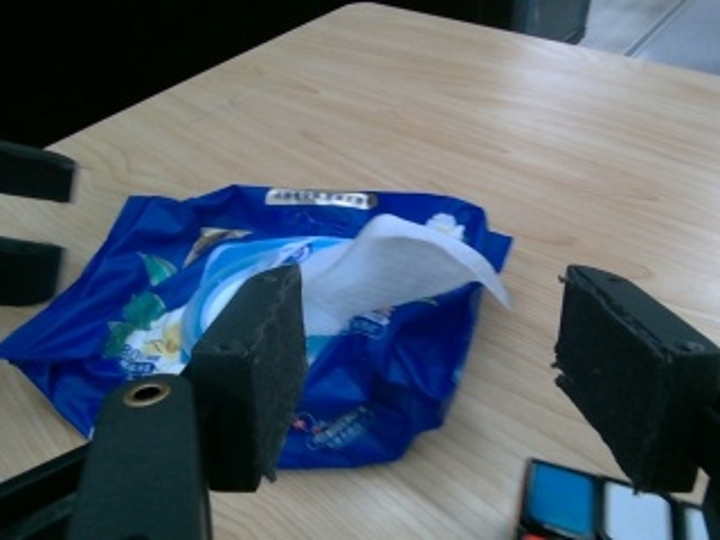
Going by depth from the camera, is the puzzle cube at (x=601, y=511) the nearer one relative to the spot at pixel (x=111, y=469)?
Options: Yes | No
Answer:
No
Am I right that the spot at pixel (x=642, y=309) is closer to the camera than the spot at pixel (x=457, y=55), or not?
Options: Yes | No
Answer:
Yes
Distance of the spot at pixel (x=221, y=426) from the lens?
Options: 7 centimeters | 4 centimeters | 12 centimeters
Answer:
7 centimeters
Could you check if the spot at pixel (x=678, y=482) is closer to the camera than 15 centimeters?
Options: Yes | No
Answer:
Yes
Is the spot at pixel (x=331, y=30) set back farther from the camera than the spot at pixel (x=79, y=372)?
Options: Yes | No
Answer:
Yes
What is the direct line distance between the spot at pixel (x=79, y=372) and the puzzle cube at (x=601, y=511)?
Options: 100 centimeters | 46 centimeters | 21 centimeters
Answer:
21 centimeters
